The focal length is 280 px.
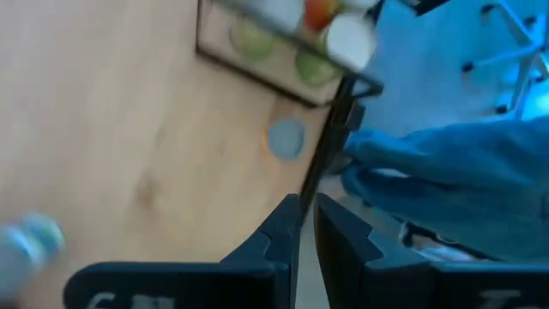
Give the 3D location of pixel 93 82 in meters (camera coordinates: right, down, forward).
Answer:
(-0.240, -0.098, 0.361)

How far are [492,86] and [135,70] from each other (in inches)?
80.45

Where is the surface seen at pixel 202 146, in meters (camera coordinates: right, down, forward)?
(-0.111, -0.016, 0.411)

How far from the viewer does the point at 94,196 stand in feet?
1.21

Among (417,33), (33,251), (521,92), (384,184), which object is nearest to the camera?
(33,251)

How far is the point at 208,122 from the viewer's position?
412mm

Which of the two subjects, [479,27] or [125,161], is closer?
[125,161]

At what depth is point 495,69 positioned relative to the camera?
169.2cm

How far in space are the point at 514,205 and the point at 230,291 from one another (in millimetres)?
829

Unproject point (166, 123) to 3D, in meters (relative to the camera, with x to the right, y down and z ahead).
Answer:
(-0.156, -0.048, 0.393)

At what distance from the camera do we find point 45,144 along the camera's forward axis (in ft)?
1.14

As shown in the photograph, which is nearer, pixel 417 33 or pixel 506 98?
pixel 417 33

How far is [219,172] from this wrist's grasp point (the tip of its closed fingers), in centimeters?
32.7

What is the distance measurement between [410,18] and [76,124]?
1644mm

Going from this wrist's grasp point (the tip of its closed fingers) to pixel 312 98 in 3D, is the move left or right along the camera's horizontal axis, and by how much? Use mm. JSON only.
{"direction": "right", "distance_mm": 44}

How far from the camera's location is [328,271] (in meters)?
0.08

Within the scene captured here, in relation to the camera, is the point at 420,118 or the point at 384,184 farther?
the point at 420,118

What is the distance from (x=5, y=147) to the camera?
335mm

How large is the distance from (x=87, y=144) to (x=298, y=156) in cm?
29.0

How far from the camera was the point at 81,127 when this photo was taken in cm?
35.9

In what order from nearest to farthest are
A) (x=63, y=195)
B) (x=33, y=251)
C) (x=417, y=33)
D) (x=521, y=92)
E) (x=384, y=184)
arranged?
(x=33, y=251) < (x=63, y=195) < (x=384, y=184) < (x=417, y=33) < (x=521, y=92)

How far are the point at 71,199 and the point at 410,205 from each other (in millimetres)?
890

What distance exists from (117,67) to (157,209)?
20.2 centimetres

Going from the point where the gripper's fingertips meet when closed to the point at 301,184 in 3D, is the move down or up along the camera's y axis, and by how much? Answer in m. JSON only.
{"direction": "down", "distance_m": 0.026}

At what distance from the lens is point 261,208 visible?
17.62 inches

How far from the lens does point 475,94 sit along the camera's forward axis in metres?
1.65

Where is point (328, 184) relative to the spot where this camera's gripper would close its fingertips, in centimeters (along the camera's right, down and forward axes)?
(23.5, 11.2, 120.2)
